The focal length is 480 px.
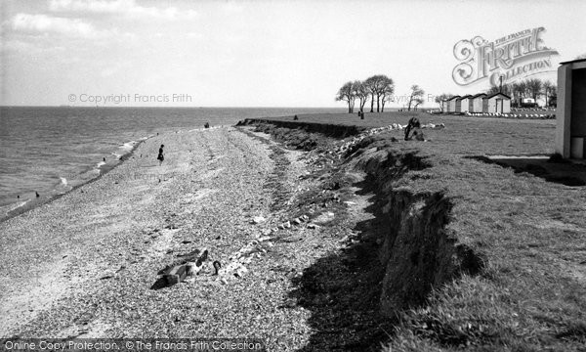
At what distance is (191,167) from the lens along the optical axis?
48312 mm

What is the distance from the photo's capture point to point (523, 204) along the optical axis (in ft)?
42.9

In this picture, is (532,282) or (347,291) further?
(347,291)

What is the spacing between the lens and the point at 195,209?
28.1m

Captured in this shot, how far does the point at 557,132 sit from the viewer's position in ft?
70.8

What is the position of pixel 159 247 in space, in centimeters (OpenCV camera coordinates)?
(-597, 321, 2130)

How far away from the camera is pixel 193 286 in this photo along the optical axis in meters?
16.0

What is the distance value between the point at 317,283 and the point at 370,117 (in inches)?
2496

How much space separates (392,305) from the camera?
11.8 metres

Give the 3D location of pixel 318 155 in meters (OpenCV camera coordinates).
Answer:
(2.32, -1.79, 42.62)

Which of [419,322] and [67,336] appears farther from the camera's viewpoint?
[67,336]

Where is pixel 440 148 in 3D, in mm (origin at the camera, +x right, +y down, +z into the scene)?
(8187, -1540, 26312)

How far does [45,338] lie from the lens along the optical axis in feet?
44.7

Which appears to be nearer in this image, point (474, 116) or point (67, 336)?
point (67, 336)

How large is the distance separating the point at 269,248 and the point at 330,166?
1704 centimetres

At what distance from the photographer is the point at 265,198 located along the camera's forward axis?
28.8 m

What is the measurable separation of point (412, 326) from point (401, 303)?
4.18 metres

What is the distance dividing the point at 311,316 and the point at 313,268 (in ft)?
10.9

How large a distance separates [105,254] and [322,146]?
99.9 ft

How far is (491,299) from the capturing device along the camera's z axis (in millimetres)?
7457

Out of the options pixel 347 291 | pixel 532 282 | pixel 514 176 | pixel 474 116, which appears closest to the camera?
pixel 532 282

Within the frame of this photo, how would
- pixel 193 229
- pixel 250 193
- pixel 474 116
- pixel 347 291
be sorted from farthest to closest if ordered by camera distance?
1. pixel 474 116
2. pixel 250 193
3. pixel 193 229
4. pixel 347 291

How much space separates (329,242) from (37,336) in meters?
10.1
